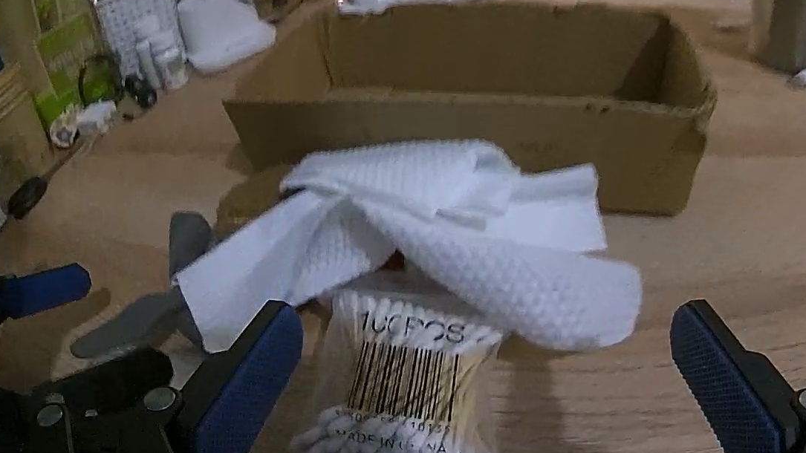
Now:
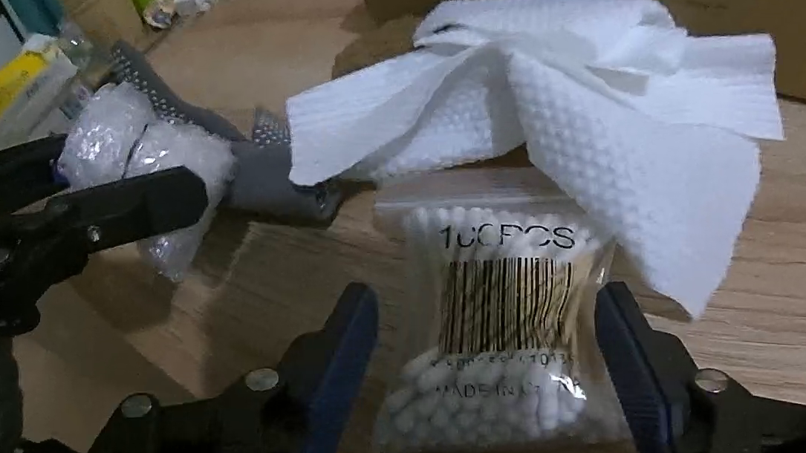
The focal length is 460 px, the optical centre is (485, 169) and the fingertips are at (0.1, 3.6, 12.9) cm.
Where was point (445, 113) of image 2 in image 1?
[321, 250]
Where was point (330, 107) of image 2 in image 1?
[214, 274]
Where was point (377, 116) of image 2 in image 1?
[260, 272]
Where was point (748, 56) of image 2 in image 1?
[574, 191]
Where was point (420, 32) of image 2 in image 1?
[286, 186]
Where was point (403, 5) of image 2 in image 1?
[275, 155]
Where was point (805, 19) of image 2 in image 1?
[631, 147]
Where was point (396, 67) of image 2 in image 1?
[267, 226]
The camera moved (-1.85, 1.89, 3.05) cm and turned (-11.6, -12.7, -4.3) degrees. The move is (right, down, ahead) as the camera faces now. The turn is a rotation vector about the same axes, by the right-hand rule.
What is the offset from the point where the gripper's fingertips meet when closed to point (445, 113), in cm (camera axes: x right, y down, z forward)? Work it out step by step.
Match in image 1: (321, 250)
Lens distortion: too large to triangulate
Depth ≈ 15.0 cm
Right of the camera = (x - centre x) · depth / focal length = (445 - 485) · 15.0 / 460 = -1.3 cm
Down from the camera = (y - centre y) · depth / focal length = (113 - 169) · 15.0 / 460 = -1.8 cm
Offset = (right, down, depth) - fingertips = (-1.3, -1.8, 15.0) - (0.1, 3.6, 12.9) = (-1.4, -5.4, 2.1) cm
If I closed now, would that point be between the fingertips? no
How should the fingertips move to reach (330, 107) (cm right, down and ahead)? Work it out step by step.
Match in image 1: (214, 274)
Lens distortion: too large to triangulate
Depth ≈ 16.1 cm
Right of the camera ≈ -5.7 cm
Down from the camera ≈ -2.3 cm
Offset = (right, down, depth) - fingertips = (-5.7, -2.3, 16.1) - (0.1, 3.6, 12.9) = (-5.8, -5.9, 3.2) cm
If I closed now, would that point be between the fingertips? no
